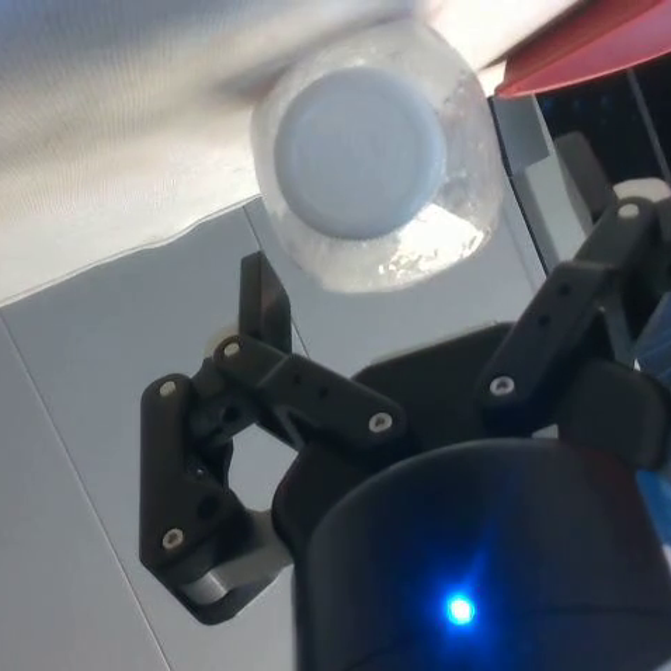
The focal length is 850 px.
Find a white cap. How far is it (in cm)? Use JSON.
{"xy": [361, 150], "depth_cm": 15.7}
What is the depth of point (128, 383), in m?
1.15
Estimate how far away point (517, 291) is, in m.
1.20
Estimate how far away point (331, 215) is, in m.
0.16
